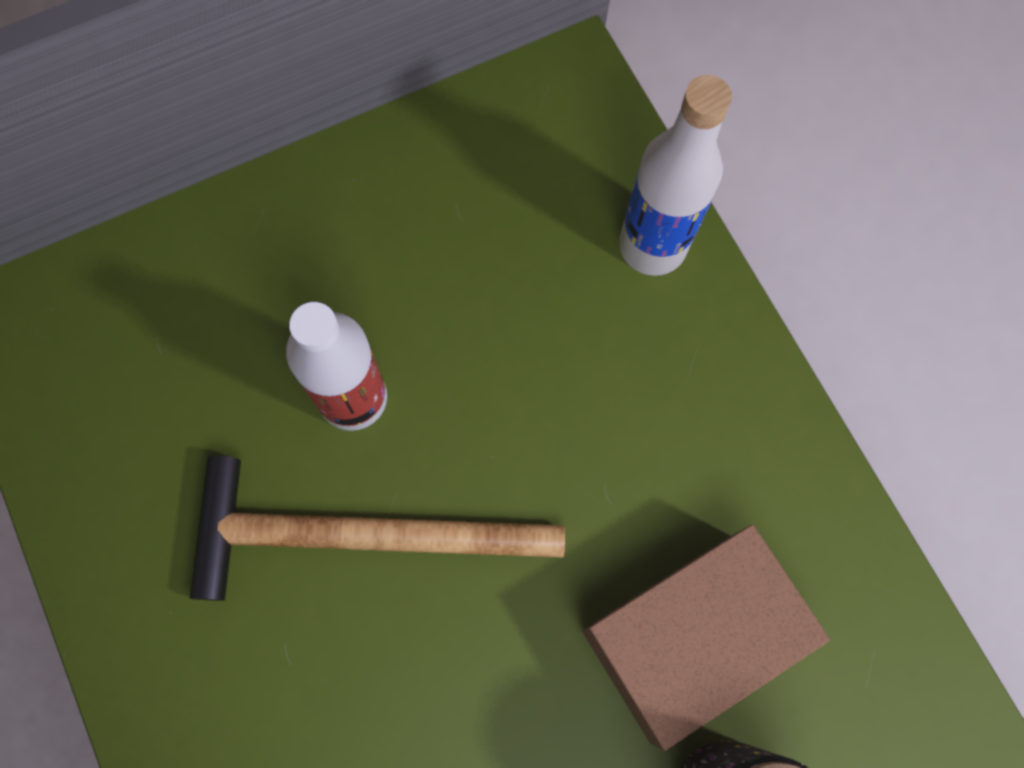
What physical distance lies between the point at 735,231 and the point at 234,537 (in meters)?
1.02

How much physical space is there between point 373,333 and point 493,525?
196 millimetres

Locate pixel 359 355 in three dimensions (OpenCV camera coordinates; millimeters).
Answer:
(-106, -20, 676)

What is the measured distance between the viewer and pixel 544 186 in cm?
86.2

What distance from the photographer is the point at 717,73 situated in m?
1.60

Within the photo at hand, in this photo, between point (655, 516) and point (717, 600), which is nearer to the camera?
point (717, 600)

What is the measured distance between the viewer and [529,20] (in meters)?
0.87

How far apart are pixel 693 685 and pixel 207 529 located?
0.38 meters

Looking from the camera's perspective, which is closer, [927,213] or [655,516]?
[655,516]

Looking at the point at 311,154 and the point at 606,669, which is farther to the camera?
the point at 311,154

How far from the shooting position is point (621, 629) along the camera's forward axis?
691 mm

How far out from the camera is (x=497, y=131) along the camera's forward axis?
2.877 feet

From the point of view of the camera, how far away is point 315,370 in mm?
663

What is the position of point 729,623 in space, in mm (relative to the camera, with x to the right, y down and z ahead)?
(155, 171, 693)

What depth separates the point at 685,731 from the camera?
67.2 centimetres

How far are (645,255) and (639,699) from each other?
0.35 m

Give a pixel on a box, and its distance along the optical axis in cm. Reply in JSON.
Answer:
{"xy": [705, 637], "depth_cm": 69.0}

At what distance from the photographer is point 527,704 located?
0.74m
